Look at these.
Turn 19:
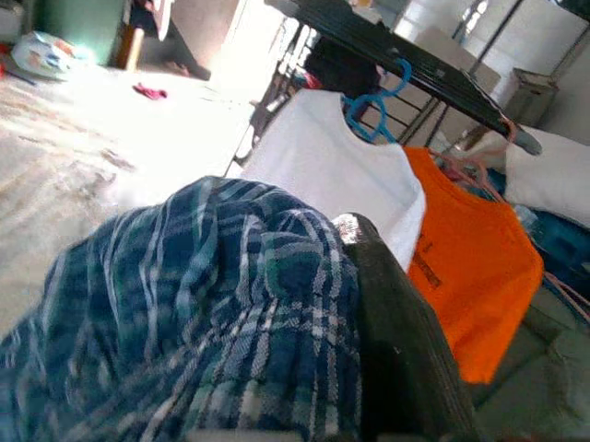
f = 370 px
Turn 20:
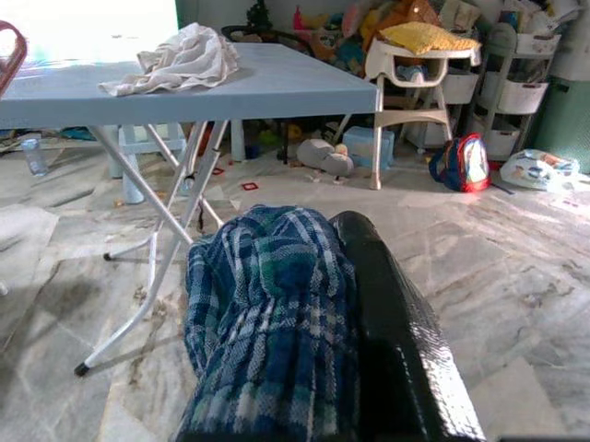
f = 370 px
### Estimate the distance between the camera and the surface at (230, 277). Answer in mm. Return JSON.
{"answer_mm": 82}

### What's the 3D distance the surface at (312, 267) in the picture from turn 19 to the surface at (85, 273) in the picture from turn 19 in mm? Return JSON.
{"answer_mm": 88}

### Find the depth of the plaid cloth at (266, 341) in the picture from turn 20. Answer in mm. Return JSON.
{"answer_mm": 61}

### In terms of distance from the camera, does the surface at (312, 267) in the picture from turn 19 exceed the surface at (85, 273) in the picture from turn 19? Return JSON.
{"answer": false}

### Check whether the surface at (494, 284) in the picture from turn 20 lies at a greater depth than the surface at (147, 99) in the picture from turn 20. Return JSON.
{"answer": true}

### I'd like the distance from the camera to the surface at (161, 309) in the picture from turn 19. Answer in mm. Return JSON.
{"answer_mm": 93}

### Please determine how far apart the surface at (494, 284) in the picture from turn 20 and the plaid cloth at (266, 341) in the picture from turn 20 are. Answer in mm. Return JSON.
{"answer_mm": 1484}

